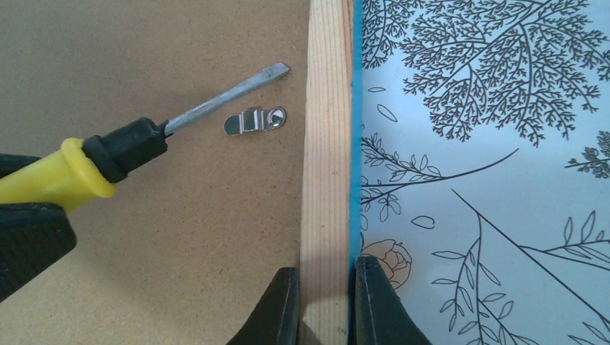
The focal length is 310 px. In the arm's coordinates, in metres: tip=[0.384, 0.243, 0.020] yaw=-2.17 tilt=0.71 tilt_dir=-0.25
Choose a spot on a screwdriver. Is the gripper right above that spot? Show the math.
Screwdriver: pixel (70, 177)
Where the gripper would land: (312, 285)
Gap right in the image ≈ -0.053 m
Gap up in the image ≈ 0.029 m
Image right, in the arm's axes = (cos(yaw), sin(yaw)) = (cos(-2.17), sin(-2.17)) = (-0.564, -0.826)
Image up, in the arm's axes = (-sin(yaw), cos(yaw)) = (0.826, -0.564)
Move = gap right × image right + gap up × image up = -0.053 × (-0.564, -0.826) + 0.029 × (0.826, -0.564) = (0.054, 0.027) m
New position = tip + move = (0.384, 0.243) + (0.054, 0.027) = (0.438, 0.270) m
Distance to move = √(0.054² + 0.027²) = 0.060 m
Lined up (within 0.02 m)? 0.060 ≥ 0.02, so no
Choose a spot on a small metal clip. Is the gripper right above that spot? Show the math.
Small metal clip: pixel (257, 118)
Where the gripper would land: (312, 285)
Gap right in the image ≈ -0.019 m
Gap up in the image ≈ 0.056 m
Image right, in the arm's axes = (cos(yaw), sin(yaw)) = (cos(-2.17), sin(-2.17)) = (-0.564, -0.826)
Image up, in the arm's axes = (-sin(yaw), cos(yaw)) = (0.826, -0.564)
Move = gap right × image right + gap up × image up = -0.019 × (-0.564, -0.826) + 0.056 × (0.826, -0.564) = (0.057, -0.016) m
New position = tip + move = (0.384, 0.243) + (0.057, -0.016) = (0.441, 0.227) m
Distance to move = √(0.057² + (-0.016)²) = 0.059 m
Lined up (within 0.02 m)? 0.059 ≥ 0.02, so no
